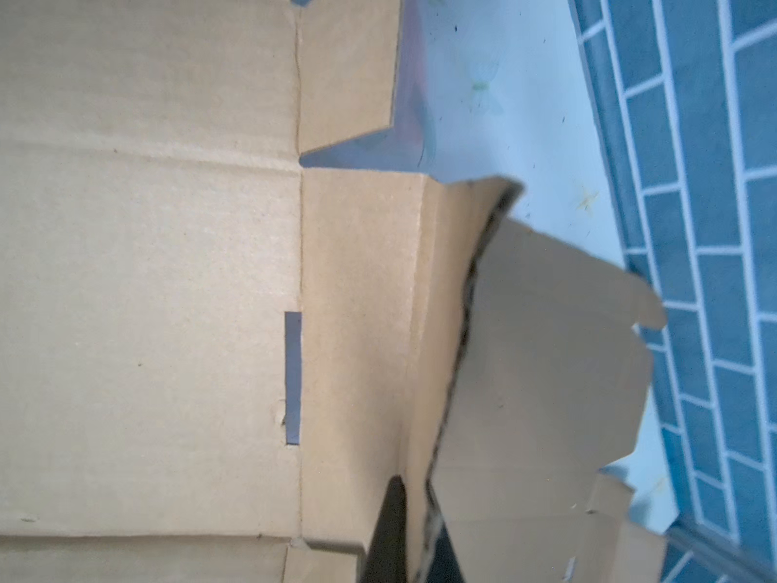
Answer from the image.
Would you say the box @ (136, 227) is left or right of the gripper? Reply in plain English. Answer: In the photo, the box @ (136, 227) is found to the left of the gripper.
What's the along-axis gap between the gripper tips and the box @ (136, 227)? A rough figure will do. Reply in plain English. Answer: Looking down the gripper's axis, the fingertips are behind the box @ (136, 227) by 0.06 metres.
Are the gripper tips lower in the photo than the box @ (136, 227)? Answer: Yes.
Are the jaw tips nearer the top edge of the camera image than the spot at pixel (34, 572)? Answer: Yes.
